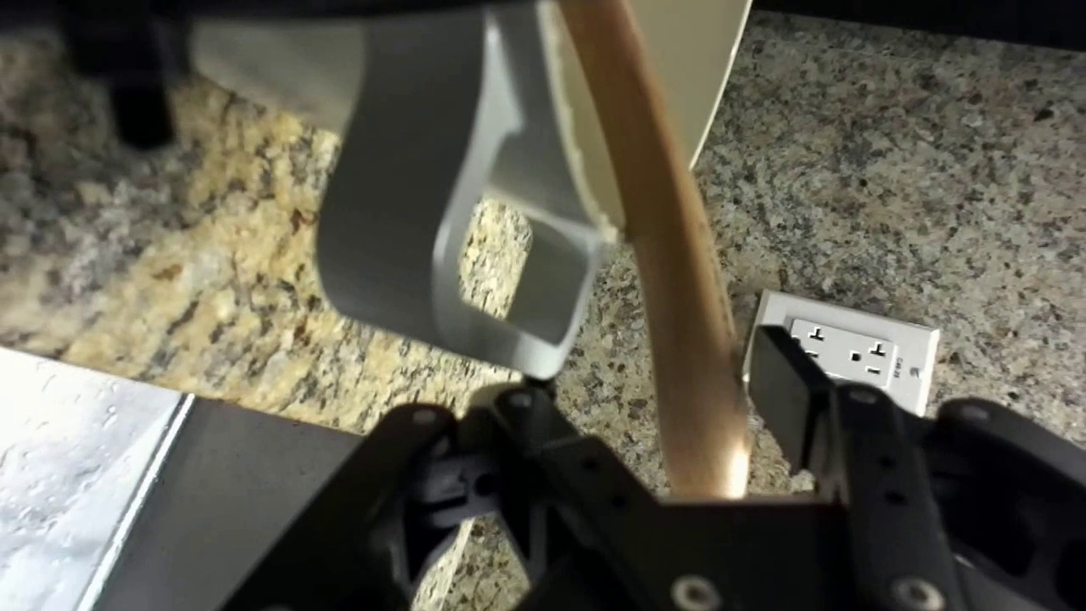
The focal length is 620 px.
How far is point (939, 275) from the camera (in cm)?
43.1
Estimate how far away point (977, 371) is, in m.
0.407
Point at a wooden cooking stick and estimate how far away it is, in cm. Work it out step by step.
Position in the image: (688, 311)
Edges: (634, 252), (711, 234)
Apparent span = √((711 - 634)² + (252 - 234)²) = 79 px
True span ≈ 1.7 cm
Distance = focal length × true span / apparent span = 620 × 1.7 / 79 = 13.3 cm
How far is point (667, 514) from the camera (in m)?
0.085
